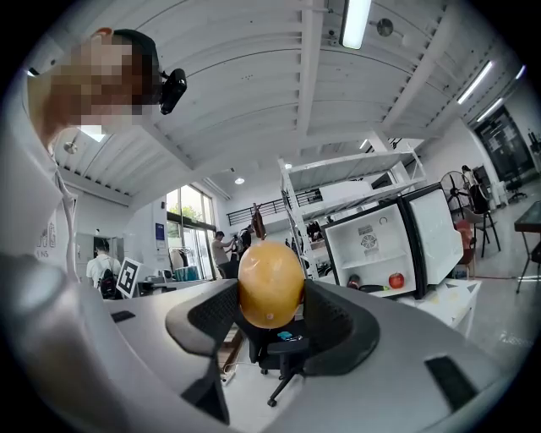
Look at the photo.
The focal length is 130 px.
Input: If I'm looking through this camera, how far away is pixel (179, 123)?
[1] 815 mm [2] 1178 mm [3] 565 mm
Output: 2
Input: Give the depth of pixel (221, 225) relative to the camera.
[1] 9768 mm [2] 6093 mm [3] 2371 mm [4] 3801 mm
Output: 2
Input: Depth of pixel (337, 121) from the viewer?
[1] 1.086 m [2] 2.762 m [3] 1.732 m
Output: 3
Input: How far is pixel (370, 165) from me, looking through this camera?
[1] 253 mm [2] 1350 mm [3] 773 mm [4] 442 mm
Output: 2
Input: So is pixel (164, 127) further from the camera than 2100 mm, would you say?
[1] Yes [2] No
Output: 2
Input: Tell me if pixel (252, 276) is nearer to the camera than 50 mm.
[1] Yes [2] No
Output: 2
